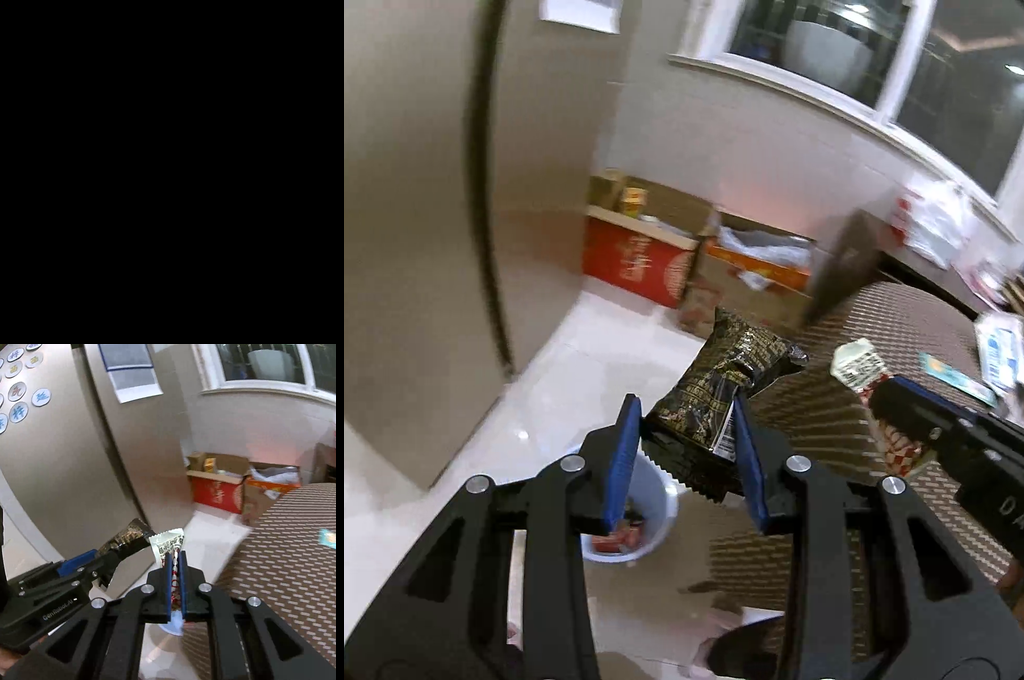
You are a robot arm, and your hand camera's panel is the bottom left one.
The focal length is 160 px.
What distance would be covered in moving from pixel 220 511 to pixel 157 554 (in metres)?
1.203

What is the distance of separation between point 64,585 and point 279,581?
8.12 inches

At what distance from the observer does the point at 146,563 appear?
3.158ft

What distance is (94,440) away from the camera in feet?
1.730

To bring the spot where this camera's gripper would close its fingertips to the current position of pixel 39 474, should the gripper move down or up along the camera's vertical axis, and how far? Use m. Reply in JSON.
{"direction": "up", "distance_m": 0.174}

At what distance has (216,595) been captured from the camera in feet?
0.225

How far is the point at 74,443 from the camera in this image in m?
0.469

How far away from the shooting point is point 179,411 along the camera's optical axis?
1137mm

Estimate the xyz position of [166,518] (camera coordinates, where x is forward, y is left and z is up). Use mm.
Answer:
(1007, 9, -42)

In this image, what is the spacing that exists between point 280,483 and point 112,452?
2.999ft

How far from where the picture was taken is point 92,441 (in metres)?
0.526

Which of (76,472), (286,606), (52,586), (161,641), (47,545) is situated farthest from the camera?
(47,545)

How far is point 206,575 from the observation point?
874mm

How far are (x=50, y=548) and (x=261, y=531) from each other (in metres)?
1.337

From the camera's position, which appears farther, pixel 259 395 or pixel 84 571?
pixel 259 395

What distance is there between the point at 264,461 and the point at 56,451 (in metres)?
1.229

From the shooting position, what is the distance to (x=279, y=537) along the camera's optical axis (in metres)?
0.178

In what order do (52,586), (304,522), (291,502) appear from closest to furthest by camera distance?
(52,586) → (304,522) → (291,502)

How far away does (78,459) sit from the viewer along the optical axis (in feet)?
1.663

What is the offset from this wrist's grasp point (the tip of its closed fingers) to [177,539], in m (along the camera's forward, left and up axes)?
(0.009, -0.003, 0.016)

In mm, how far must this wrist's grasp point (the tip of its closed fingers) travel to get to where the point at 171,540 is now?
18

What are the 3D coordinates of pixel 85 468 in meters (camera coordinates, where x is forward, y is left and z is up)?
(0.539, 0.320, 0.169)

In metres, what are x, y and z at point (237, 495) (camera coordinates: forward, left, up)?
(1.062, -0.498, 0.124)

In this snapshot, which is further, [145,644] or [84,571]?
[145,644]

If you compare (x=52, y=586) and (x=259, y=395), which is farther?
(x=259, y=395)

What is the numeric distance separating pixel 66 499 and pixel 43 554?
0.890 m

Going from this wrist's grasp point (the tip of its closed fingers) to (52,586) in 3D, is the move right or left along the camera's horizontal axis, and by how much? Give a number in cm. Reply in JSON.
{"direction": "left", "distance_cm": 8.9}
